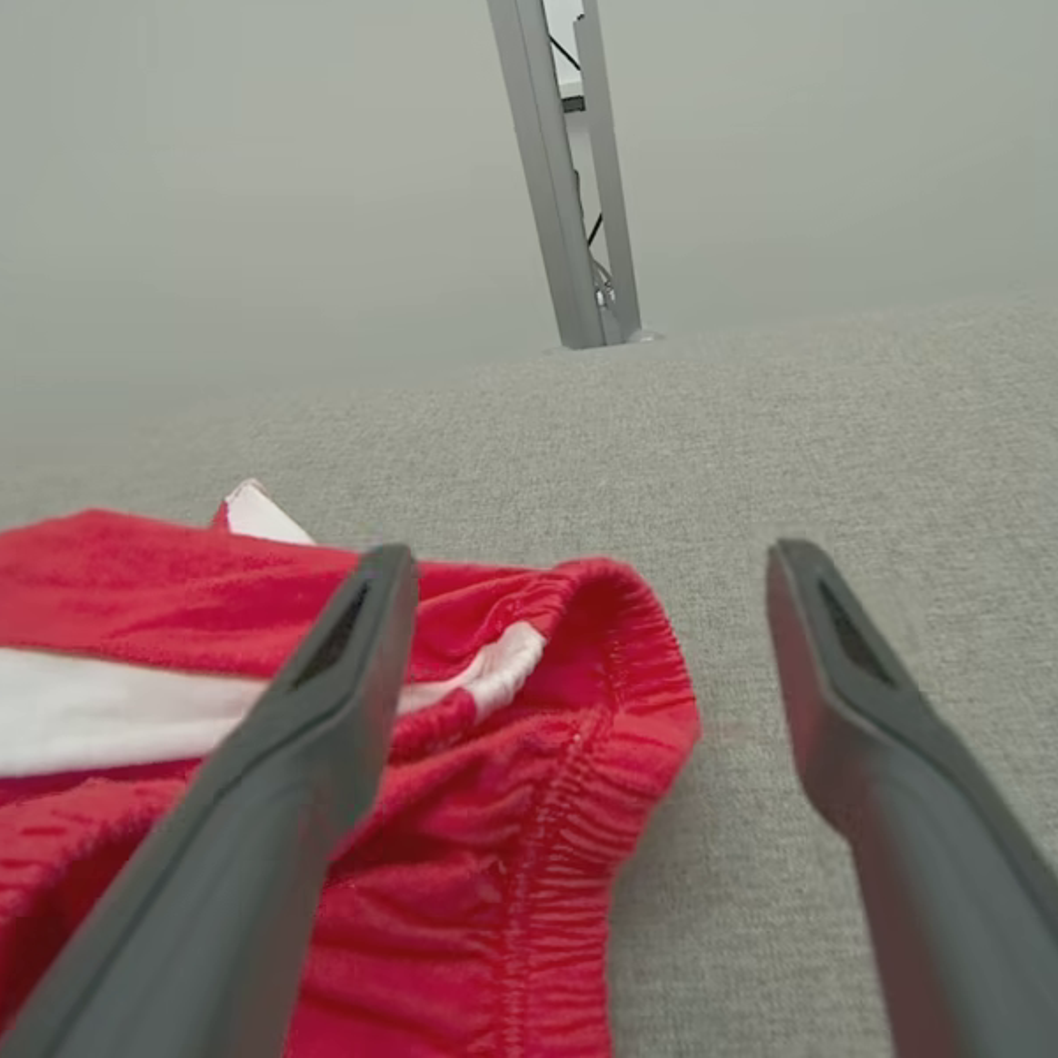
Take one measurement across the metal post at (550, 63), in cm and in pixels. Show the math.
Actual size ≈ 7.1 cm
Edge pixels: (501, 71), (604, 55)
Apparent size = √((604 − 501)² + (71 − 55)²) = 104 px
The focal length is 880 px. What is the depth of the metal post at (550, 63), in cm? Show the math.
Distance = focal length × actual size / apparent size = 880 × 7.1 / 104 = 60.1 cm
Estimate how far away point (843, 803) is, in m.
0.082
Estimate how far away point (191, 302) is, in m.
0.706
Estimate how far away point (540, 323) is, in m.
0.699
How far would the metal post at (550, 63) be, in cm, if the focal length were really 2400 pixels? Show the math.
Distance = focal length × actual size / apparent size = 2400 × 7.1 / 104 = 163.8 cm
